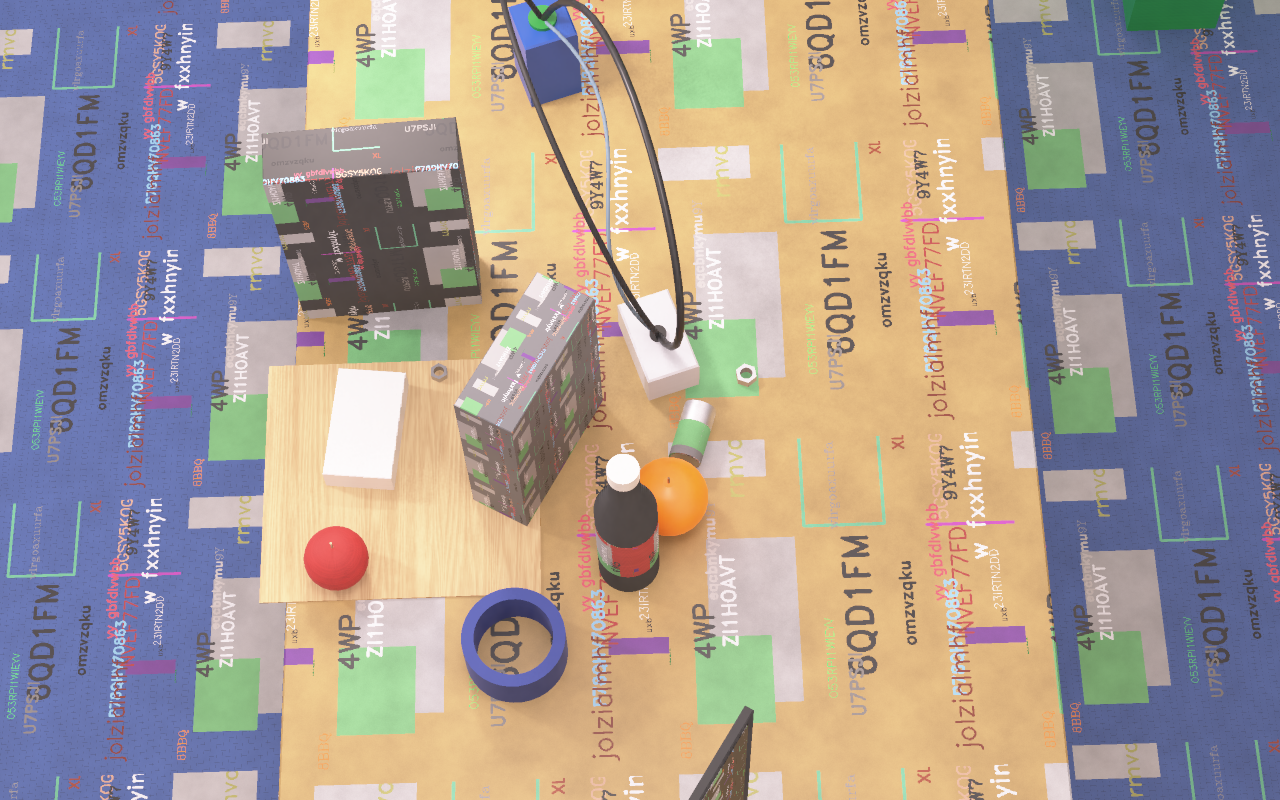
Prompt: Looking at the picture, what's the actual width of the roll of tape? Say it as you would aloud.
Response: Ten centimetres

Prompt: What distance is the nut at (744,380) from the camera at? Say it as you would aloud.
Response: Two hundred forty-five centimetres

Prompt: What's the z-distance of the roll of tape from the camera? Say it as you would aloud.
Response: Two hundred thirty-three centimetres

